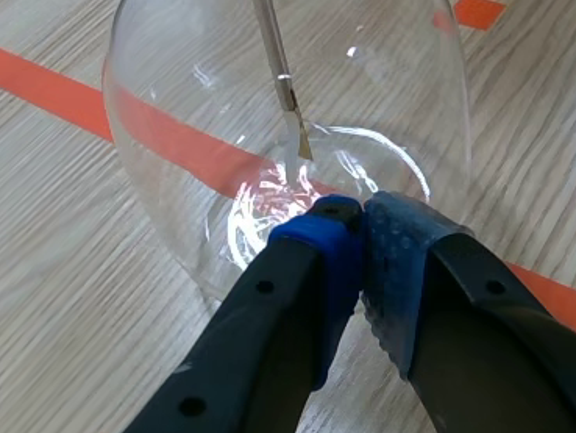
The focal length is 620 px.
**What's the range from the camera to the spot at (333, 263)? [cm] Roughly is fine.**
12 centimetres

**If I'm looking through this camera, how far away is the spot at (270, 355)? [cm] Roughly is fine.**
9 centimetres

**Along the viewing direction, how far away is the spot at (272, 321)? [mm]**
97 millimetres

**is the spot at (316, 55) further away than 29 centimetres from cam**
no

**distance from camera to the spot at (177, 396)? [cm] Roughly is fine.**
8 centimetres

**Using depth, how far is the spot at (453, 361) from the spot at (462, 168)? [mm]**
95 millimetres

